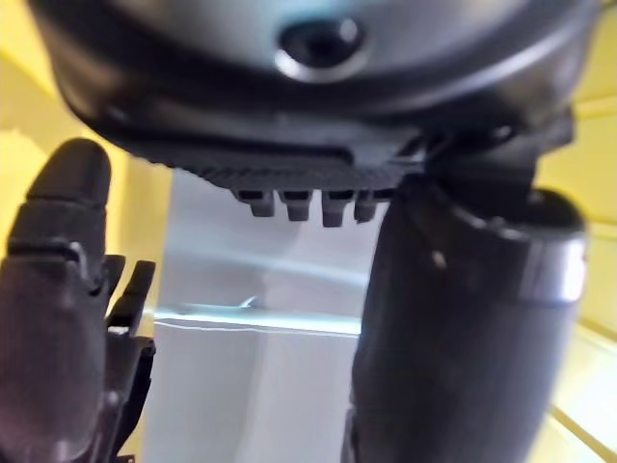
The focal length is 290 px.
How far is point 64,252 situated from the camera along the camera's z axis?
0.284 ft

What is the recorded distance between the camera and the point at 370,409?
7.0 centimetres

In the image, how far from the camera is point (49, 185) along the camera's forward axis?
96 mm

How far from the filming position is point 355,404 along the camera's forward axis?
3.05 inches

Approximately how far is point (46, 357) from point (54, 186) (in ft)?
0.183

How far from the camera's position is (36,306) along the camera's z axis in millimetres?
81

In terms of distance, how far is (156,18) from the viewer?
40mm

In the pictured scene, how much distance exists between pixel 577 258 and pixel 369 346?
0.142 ft

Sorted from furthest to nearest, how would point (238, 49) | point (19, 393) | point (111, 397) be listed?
1. point (111, 397)
2. point (19, 393)
3. point (238, 49)

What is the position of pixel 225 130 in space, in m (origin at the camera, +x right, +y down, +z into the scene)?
(-0.017, -0.021, 0.052)

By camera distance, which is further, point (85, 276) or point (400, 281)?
point (85, 276)

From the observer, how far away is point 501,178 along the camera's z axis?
54 mm

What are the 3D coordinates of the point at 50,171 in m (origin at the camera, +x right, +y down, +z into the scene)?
(-0.095, -0.027, 0.100)

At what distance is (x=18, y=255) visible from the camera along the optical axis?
8.4 centimetres

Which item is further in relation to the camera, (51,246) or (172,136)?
(51,246)

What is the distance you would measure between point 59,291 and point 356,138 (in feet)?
0.313

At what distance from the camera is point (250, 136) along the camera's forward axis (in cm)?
5.2

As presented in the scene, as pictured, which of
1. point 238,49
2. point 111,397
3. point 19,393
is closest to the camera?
point 238,49

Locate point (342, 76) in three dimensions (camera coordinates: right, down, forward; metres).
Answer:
(0.003, -0.028, 0.047)

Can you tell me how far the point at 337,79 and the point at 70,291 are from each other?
9.6cm

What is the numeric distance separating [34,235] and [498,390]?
0.411ft

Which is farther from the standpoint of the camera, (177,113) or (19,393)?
(19,393)

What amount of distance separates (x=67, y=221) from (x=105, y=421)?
9.6cm
